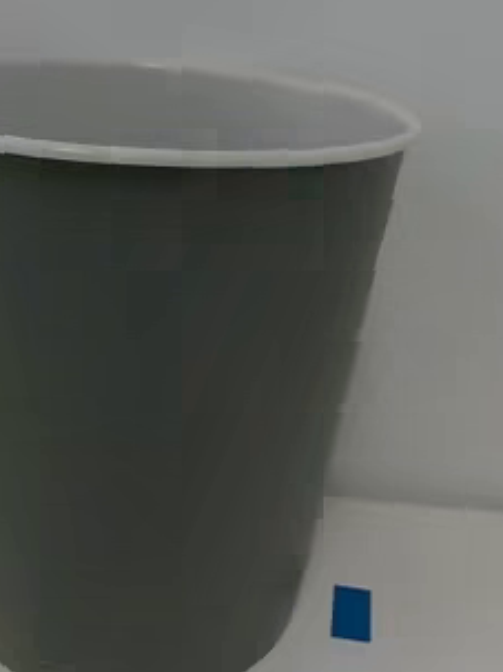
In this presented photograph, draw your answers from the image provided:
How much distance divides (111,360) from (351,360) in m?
0.105

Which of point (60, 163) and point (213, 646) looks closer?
point (60, 163)

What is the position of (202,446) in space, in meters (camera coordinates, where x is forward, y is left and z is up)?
(0.295, 0.016, -0.038)

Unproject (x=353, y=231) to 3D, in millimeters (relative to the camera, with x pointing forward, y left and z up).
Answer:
(286, -33, 33)

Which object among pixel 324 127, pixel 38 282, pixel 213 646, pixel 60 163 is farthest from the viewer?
pixel 324 127

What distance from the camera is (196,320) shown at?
0.269 meters

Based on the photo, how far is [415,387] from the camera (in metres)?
0.481

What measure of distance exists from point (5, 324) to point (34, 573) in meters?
0.106

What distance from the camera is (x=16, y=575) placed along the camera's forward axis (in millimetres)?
328

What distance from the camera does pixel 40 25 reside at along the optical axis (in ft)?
1.366

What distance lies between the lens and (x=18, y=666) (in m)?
0.356

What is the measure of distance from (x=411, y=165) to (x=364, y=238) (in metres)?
0.151

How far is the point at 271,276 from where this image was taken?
0.887 ft

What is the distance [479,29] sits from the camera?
1.328ft

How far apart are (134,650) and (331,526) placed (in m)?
0.168

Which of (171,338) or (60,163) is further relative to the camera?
(171,338)

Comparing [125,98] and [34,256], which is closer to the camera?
[34,256]

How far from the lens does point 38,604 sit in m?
0.331

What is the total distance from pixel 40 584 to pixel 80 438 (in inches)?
2.92

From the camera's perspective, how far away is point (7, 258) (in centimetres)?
25.9

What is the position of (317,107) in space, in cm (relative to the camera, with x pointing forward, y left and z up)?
(38.9, -2.9, 9.9)

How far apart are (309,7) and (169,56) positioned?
0.068m

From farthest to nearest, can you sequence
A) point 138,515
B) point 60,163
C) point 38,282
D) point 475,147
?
1. point 475,147
2. point 138,515
3. point 38,282
4. point 60,163
